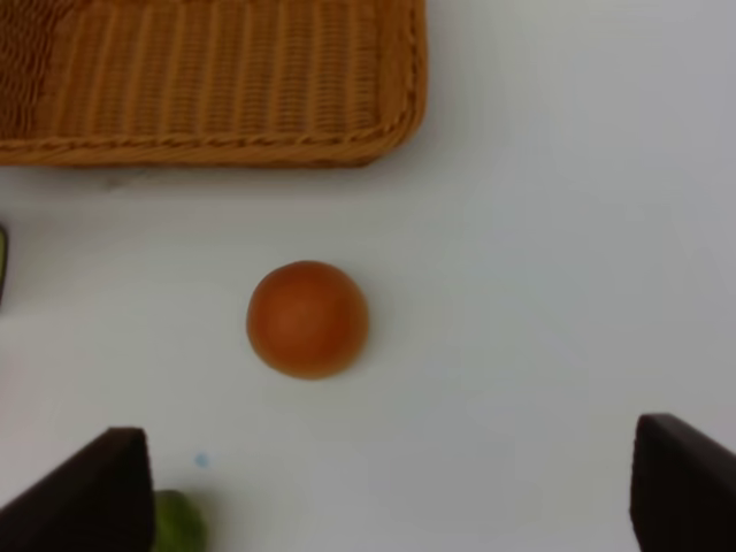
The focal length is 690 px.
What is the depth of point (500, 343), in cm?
39.3
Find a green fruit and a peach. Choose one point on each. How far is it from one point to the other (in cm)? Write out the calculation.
Green fruit: pixel (178, 522), depth ≈ 34.4 cm
Peach: pixel (307, 320), depth ≈ 35.7 cm
Offset across the image ≈ 11.6 cm
Depth offset = 35.7 − 34.4 = 1.3 cm
Straight-line distance = √(offset across the image² + depth offset²) = √(11.6² + 1.3²) = 11.7 cm
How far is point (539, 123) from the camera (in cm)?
44.6
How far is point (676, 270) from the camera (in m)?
0.401
